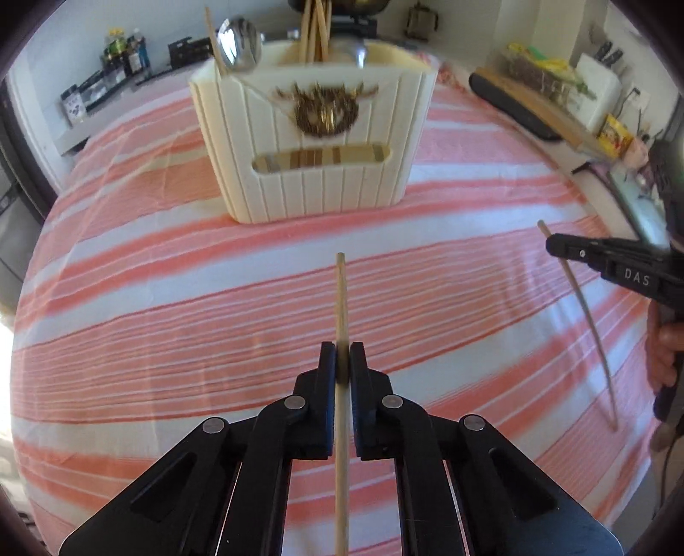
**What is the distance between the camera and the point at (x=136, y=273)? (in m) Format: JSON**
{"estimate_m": 0.173}

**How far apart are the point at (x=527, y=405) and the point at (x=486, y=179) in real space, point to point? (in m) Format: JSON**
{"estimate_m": 0.240}

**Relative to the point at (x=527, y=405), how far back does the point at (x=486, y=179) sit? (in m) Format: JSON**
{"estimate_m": 0.116}

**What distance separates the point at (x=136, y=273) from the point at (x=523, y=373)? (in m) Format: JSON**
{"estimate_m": 0.315}

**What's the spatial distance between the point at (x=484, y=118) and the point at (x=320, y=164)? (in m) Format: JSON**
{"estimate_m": 0.392}

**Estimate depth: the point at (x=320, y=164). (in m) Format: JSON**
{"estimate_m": 0.167}

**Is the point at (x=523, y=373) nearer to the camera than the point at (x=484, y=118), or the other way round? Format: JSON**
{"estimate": "point at (x=523, y=373)"}

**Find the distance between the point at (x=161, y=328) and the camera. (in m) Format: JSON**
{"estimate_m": 0.155}

